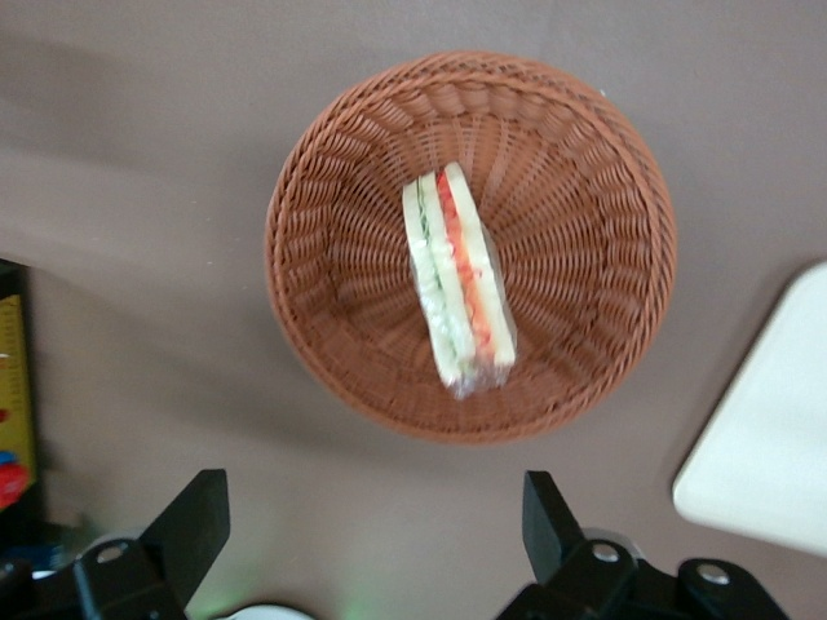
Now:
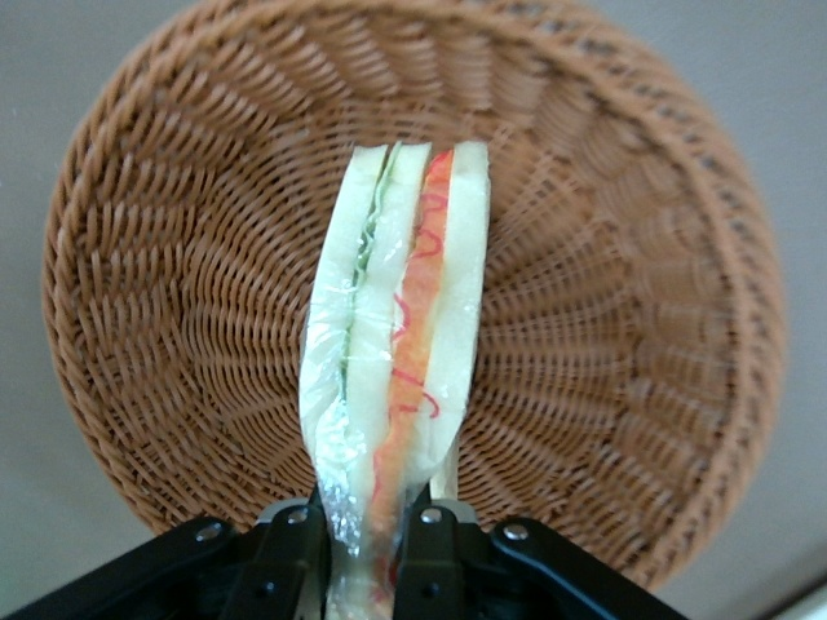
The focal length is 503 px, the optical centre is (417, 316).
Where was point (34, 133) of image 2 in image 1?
[222, 226]
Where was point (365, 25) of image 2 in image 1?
[391, 101]
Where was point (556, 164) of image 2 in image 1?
[512, 125]
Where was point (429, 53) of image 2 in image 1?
[425, 99]
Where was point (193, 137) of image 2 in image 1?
[319, 189]
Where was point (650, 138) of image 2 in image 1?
[547, 97]
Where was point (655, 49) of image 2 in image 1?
[540, 41]
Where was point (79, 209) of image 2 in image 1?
[280, 249]
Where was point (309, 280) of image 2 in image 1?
[402, 243]
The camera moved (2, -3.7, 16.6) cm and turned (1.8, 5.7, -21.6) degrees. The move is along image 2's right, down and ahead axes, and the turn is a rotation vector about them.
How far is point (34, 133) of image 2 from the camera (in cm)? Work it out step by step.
In image 1: (222, 226)
Lens distortion: small
With the camera's turn undone = (222, 226) rotated by (-1.8, -5.7, 21.6) degrees = (211, 162)
Disparity in x = 211 - 34 = 177 px
Pixels from centre = 211 - 417 = -206 px
Depth = (focal length * move right - pixels from centre * move ahead) / disparity = (503 * 2 - (-206) * 16.6) / 177 = (1006 - (-3419.6)) / 177 = 4425.6 / 177 = 25.0 cm
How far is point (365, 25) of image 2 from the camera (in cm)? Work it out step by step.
In image 1: (391, 101)
Lens distortion: small
With the camera's turn undone = (391, 101) rotated by (-1.8, -5.7, 21.6) degrees = (420, 115)
Disparity in y = 115 - 25 = 90 px
Pixels from centre = 115 - 316 = -201 px
Depth = (focal length * move down - pixels from centre * move ahead) / disparity = (503 * (-3.7) - (-201) * 16.6) / 90 = (-1861.1 - (-3336.6)) / 90 = 1475.5 / 90 = 16.4 cm
